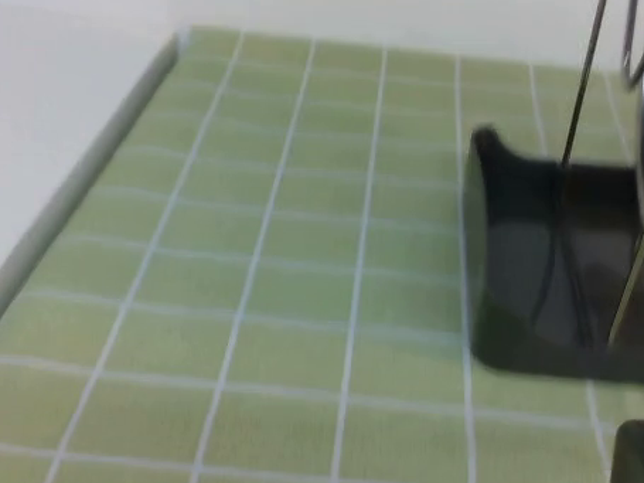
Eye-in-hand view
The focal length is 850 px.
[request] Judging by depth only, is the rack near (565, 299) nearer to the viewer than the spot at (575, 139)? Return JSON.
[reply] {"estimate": true}
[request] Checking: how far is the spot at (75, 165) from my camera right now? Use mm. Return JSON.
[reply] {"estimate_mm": 456}
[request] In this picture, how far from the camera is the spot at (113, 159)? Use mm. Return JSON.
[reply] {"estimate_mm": 465}
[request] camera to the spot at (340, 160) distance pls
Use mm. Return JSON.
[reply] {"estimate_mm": 476}
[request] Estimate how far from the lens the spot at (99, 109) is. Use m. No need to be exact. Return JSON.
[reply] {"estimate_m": 0.51}
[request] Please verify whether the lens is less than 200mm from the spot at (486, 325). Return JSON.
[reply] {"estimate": false}
